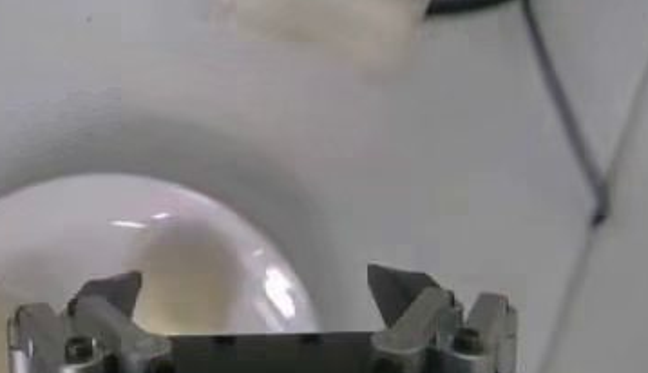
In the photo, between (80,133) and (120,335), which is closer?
(120,335)

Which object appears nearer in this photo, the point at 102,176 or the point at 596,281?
the point at 102,176

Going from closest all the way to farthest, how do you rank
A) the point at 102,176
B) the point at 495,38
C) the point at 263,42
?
1. the point at 102,176
2. the point at 263,42
3. the point at 495,38

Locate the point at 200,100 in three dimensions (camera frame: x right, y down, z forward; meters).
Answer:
(-0.095, -0.066, 0.445)

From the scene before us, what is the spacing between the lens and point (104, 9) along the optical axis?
1.377 feet

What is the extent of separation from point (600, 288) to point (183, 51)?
40.4 cm

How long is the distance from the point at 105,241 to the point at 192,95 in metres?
0.127

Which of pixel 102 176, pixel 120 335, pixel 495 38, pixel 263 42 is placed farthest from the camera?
pixel 495 38

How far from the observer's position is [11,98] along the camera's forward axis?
0.403 meters

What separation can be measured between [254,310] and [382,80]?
0.207 m

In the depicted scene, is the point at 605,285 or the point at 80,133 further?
the point at 605,285

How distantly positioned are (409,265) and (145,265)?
211 mm

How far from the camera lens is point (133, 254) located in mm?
425

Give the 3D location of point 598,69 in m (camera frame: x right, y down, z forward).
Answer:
(0.233, -0.102, 0.544)

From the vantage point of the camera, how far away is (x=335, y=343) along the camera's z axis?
17.0cm

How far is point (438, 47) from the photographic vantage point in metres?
0.500

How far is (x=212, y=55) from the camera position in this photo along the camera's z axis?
1.462 ft

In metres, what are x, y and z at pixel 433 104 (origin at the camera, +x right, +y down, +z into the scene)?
(0.087, -0.068, 0.501)

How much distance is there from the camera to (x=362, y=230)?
0.488m

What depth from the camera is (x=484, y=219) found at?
51.8cm

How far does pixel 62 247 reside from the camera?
411 mm

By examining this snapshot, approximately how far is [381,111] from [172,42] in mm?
174

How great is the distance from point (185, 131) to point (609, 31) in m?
0.377
